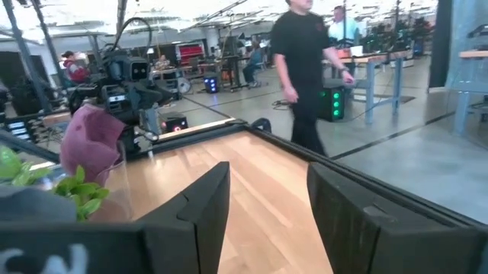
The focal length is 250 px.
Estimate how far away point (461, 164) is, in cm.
217.7
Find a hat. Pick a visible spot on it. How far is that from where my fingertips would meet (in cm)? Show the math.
Where the fingertips would meet: pixel (267, 179), depth ≈ 10.9 cm
Hat: pixel (94, 130), depth ≈ 40.7 cm
Ahead = object depth − fingertip depth = 40.7 − 10.9 = 29.8 cm
Right of the fingertips ≈ -25.7 cm
Down from the fingertips ≈ -3.0 cm
Distance = √(ahead² + right² + down²) = √(29.8² + (-25.7)² + (-3.0)²) = 39.5 cm
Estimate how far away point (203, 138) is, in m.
0.790
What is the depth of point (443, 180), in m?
2.004
